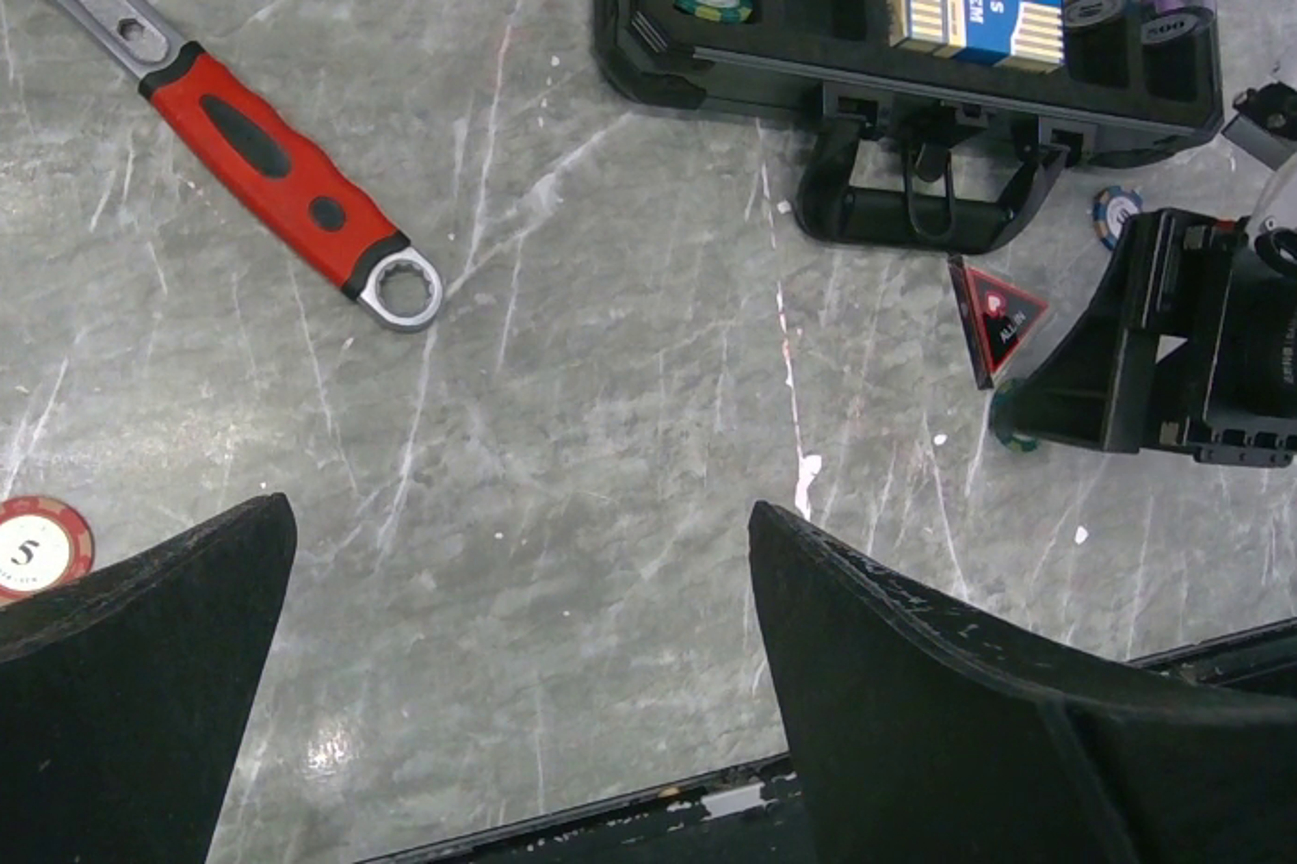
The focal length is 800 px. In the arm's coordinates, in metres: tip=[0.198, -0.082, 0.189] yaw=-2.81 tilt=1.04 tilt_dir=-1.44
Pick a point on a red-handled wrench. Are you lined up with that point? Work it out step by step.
Red-handled wrench: at (259, 155)
Spot straight below the gripper: (387, 515)
Error right in the picture ~ -0.055 m
Error up in the picture ~ 0.133 m
Picture right, in the arm's axes = (cos(yaw), sin(yaw)) = (cos(-2.81), sin(-2.81)) = (-0.946, -0.326)
Picture up, in the arm's axes = (-sin(yaw), cos(yaw)) = (0.326, -0.946)
Move = error right * picture right + error up * picture up = -0.055 * (-0.946, -0.326) + 0.133 * (0.326, -0.946) = (0.095, -0.108) m
Goal = tip + move = (0.198, -0.082) + (0.095, -0.108) = (0.293, -0.190) m
Distance to move = sqrt(0.095**2 + (-0.108)**2) = 0.144 m
Lined up (within 0.02 m)? 0.144 >= 0.02, so no
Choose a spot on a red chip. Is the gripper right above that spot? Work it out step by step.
Red chip: at (28, 539)
Spot straight below the gripper: (387, 515)
Error right in the picture ~ -0.125 m
Error up in the picture ~ -0.010 m
Picture right, in the arm's axes = (cos(yaw), sin(yaw)) = (cos(-2.81), sin(-2.81)) = (-0.946, -0.326)
Picture up, in the arm's axes = (-sin(yaw), cos(yaw)) = (0.326, -0.946)
Move = error right * picture right + error up * picture up = -0.125 * (-0.946, -0.326) + (-0.010) * (0.326, -0.946) = (0.115, 0.050) m
Goal = tip + move = (0.198, -0.082) + (0.115, 0.050) = (0.313, -0.032) m
Distance to move = sqrt(0.115**2 + 0.050**2) = 0.125 m
Lined up (within 0.02 m)? 0.125 >= 0.02, so no
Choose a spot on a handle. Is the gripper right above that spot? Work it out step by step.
Handle: at (850, 214)
Spot straight below the gripper: (387, 515)
Error right in the picture ~ 0.203 m
Error up in the picture ~ 0.141 m
Picture right, in the arm's axes = (cos(yaw), sin(yaw)) = (cos(-2.81), sin(-2.81)) = (-0.946, -0.326)
Picture up, in the arm's axes = (-sin(yaw), cos(yaw)) = (0.326, -0.946)
Move = error right * picture right + error up * picture up = 0.203 * (-0.946, -0.326) + 0.141 * (0.326, -0.946) = (-0.146, -0.200) m
Goal = tip + move = (0.198, -0.082) + (-0.146, -0.200) = (0.052, -0.282) m
Distance to move = sqrt((-0.146)**2 + (-0.200)**2) = 0.248 m
Lined up (within 0.02 m)? 0.248 >= 0.02, so no
